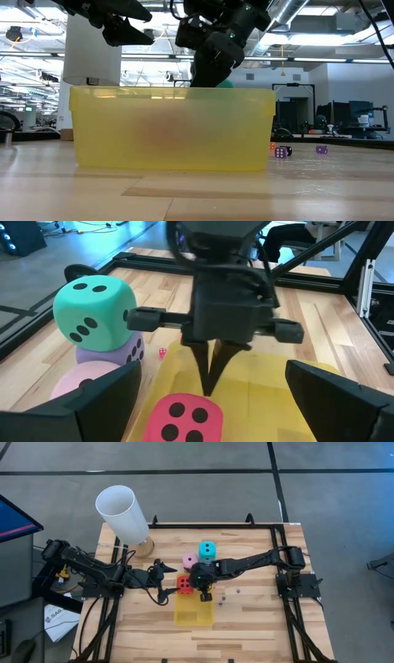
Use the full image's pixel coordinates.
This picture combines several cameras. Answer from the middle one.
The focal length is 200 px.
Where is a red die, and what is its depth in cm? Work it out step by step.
Pixel: (185, 417)
Endpoints: (149, 417), (223, 417)
Apparent span = 223 - 149 = 74 px
Real span ≈ 8.1 cm
Distance = focal length * real span / apparent span = 200 * 8.1 / 74 = 21.9 cm
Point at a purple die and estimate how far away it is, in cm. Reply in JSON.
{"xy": [123, 353], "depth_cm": 29.2}
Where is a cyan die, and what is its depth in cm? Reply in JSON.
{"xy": [95, 307], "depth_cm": 23.4}
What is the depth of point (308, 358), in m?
0.394
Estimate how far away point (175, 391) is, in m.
0.331
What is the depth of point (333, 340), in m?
0.435
